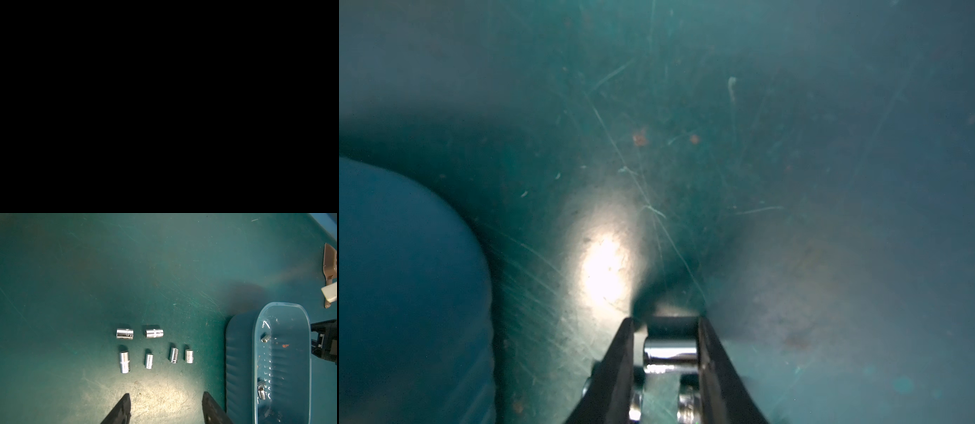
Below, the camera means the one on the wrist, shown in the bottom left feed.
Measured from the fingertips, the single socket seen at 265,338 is 27.4 cm away.
